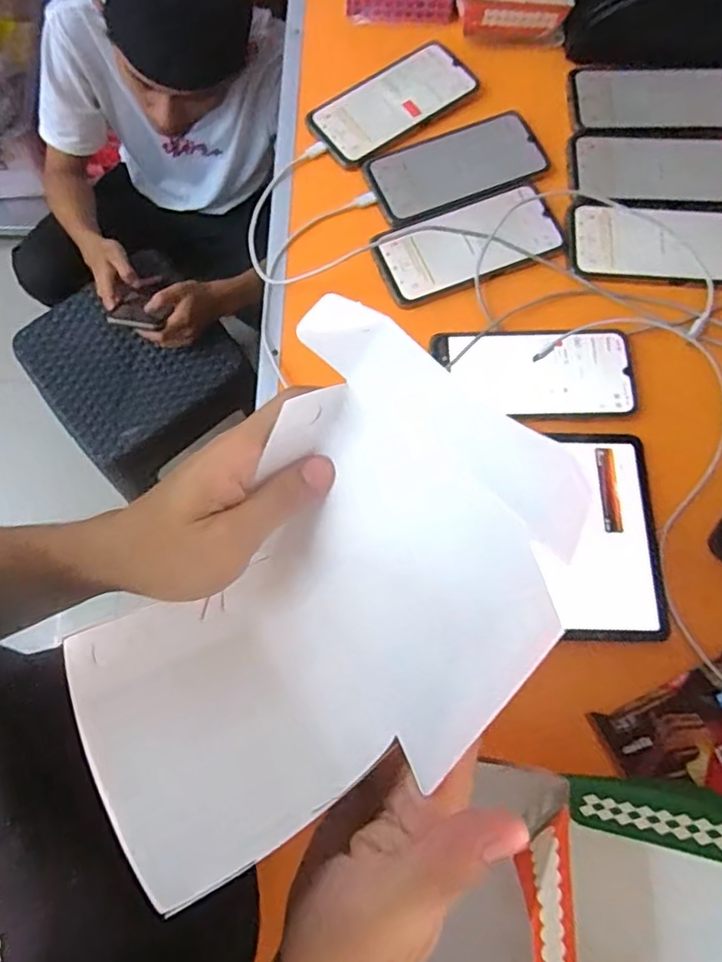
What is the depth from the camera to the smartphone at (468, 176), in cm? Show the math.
Opposite edges: (376, 198), (535, 138)
True span across the line of sight ≈ 16.5 cm
Apparent span = √((535 − 376)² + (198 − 138)²) = 170 px
Focal length ≈ 620 px
Depth = focal length × true span / apparent span = 620 × 16.5 / 170 = 60.2 cm
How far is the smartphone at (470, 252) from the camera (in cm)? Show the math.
Opposite edges: (384, 277), (551, 215)
True span across the line of sight ≈ 16.2 cm
Apparent span = √((551 − 384)² + (277 − 215)²) = 178 px
Depth = focal length × true span / apparent span = 620 × 16.2 / 178 = 56.4 cm
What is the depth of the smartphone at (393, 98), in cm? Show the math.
Opposite edges: (325, 145), (459, 60)
True span across the line of sight ≈ 16.0 cm
Apparent span = √((459 − 325)² + (145 − 60)²) = 159 px
Depth = focal length × true span / apparent span = 620 × 16.0 / 159 = 62.4 cm
